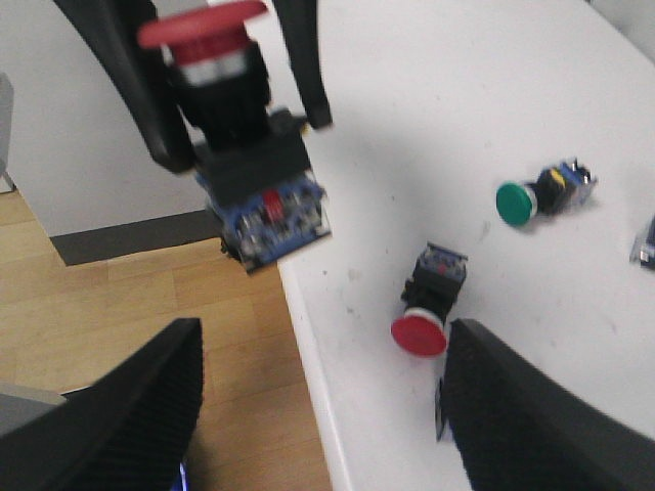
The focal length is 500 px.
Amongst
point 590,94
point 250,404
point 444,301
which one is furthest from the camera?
point 250,404

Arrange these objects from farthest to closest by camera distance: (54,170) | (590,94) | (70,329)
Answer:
(70,329) > (54,170) > (590,94)

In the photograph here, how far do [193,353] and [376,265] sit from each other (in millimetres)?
308

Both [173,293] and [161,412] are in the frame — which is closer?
[161,412]

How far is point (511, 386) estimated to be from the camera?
0.085m

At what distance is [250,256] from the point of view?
161 mm

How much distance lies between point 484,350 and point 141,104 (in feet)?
0.355

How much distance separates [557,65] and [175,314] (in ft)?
3.096

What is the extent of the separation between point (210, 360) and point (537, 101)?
87.4cm

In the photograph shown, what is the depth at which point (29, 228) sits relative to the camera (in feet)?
4.291

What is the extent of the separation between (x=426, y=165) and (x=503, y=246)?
10.6 cm

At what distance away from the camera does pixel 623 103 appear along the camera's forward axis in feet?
1.762

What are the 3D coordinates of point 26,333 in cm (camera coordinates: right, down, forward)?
(-66.5, 22.4, 113.5)

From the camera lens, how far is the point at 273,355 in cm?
113.6

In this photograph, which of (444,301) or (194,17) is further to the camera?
(444,301)

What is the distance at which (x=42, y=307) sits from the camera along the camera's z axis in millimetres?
1178

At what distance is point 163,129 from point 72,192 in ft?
3.407

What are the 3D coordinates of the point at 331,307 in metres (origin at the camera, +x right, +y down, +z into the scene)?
(0.005, 0.056, 0.382)

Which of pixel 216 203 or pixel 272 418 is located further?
pixel 272 418

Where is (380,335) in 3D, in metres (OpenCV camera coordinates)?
(0.041, 0.074, 0.370)

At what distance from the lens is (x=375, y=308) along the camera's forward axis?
1.257 ft

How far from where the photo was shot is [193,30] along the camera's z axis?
0.131 m

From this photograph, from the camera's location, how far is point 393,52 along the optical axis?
1.907ft
